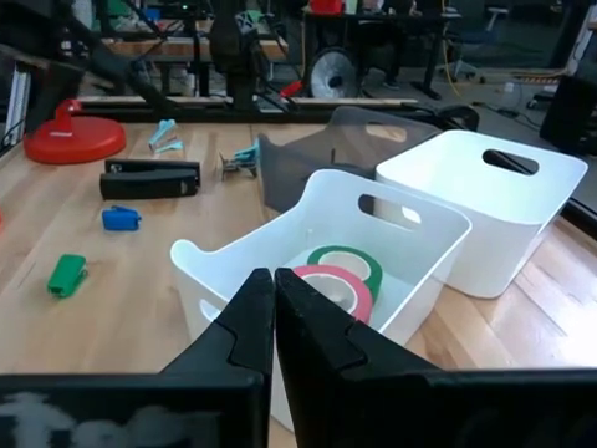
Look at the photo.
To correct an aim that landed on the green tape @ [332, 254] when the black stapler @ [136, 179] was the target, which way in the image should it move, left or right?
left

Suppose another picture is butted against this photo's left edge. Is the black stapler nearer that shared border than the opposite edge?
yes

